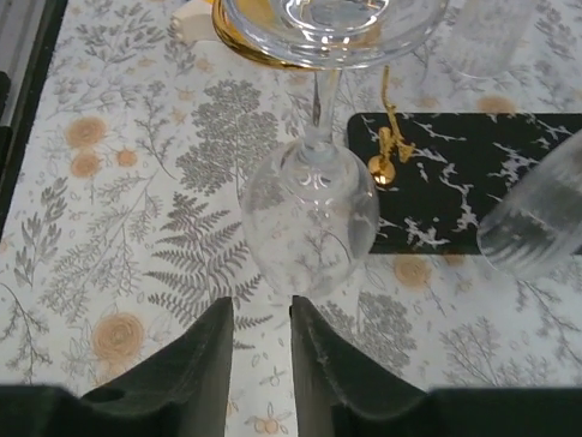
Question: Tell me how far into the scene pixel (451,119) sits, measured from the camera.
Answer: It's roughly 44.8 cm from the lens.

Question: camera to pixel (172,371) distance pls
Answer: Pixel (172,371) sits about 8.4 cm away.

Question: Guess how far pixel (340,203) is from the lens.
Answer: It's roughly 23.1 cm from the lens.

Question: Give the depth of pixel (525,210) relative to the camera.
Answer: Estimated at 28.4 cm.

Question: Tell me the depth offset from pixel (565,390) to pixel (429,249).
Answer: Roughly 35.0 cm farther from the camera.

Question: How far from the camera would you say pixel (83,77) is?
Answer: It's about 49.5 cm away.

Question: Distance of pixel (340,203) relative to pixel (429,249)?
Answer: Roughly 17.9 cm in a straight line.

